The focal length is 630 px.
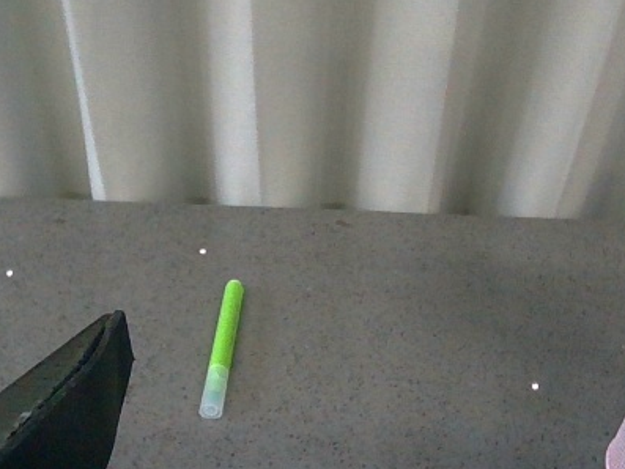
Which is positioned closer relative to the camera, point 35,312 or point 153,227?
point 35,312

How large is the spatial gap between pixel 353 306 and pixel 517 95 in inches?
10.80

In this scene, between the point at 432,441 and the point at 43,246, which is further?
the point at 43,246

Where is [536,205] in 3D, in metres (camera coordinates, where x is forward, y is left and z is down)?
(0.654, -0.234, -0.031)

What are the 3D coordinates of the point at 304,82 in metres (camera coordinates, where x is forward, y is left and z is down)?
(0.586, 0.007, -0.143)

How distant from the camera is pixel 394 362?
47.9 cm

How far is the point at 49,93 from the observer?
62.1 cm

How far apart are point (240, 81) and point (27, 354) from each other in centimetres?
29.2

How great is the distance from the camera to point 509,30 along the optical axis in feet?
1.930

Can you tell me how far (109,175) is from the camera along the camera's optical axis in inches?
24.82

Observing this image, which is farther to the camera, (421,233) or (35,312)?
(421,233)

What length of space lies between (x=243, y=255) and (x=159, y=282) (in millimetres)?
80

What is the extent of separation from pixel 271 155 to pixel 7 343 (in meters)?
0.287

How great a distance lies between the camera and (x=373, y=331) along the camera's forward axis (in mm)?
505

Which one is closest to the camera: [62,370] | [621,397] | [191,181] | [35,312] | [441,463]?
[62,370]

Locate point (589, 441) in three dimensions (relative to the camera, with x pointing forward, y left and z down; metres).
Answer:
(0.428, -0.188, 0.141)

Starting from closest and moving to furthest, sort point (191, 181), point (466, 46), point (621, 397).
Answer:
1. point (621, 397)
2. point (466, 46)
3. point (191, 181)

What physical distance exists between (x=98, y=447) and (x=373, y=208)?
1.914 feet

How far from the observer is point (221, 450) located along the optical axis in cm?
41.0

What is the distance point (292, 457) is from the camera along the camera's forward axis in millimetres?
407

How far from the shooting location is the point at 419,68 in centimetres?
55.7

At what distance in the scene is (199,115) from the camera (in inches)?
25.08

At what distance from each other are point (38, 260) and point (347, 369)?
29.6 centimetres
